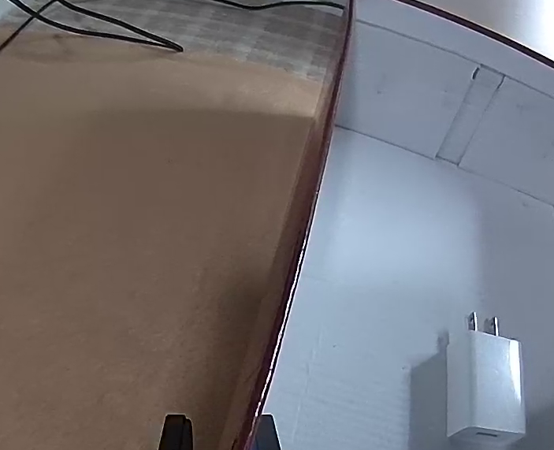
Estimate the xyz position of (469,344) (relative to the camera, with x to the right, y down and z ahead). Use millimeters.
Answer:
(89, 51, 206)

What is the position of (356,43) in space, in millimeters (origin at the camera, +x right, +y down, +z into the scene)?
(50, -111, 278)

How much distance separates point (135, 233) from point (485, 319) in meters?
0.19

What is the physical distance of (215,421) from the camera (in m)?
0.18

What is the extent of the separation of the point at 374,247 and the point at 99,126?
7.14 inches

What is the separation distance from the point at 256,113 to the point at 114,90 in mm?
99

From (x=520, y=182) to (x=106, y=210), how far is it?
0.28 meters

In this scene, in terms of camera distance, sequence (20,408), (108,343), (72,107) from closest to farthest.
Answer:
(20,408) < (108,343) < (72,107)

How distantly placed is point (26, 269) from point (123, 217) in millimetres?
57

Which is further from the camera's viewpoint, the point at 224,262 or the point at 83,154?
the point at 83,154

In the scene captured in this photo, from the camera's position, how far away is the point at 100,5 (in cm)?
40.9

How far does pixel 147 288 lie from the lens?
218 mm

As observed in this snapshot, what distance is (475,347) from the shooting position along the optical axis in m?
0.20

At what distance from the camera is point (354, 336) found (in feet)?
0.72

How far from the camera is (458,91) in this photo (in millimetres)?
283

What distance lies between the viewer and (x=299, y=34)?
1.362 ft

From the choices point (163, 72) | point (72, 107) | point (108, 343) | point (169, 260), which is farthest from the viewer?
point (163, 72)

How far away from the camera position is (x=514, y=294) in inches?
10.20

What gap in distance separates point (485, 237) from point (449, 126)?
76 mm

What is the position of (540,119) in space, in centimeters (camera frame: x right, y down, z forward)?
(17.2, -7.4, 27.9)

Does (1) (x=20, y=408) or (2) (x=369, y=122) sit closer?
(1) (x=20, y=408)

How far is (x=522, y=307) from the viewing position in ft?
0.83

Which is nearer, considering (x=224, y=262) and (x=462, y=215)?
(x=224, y=262)
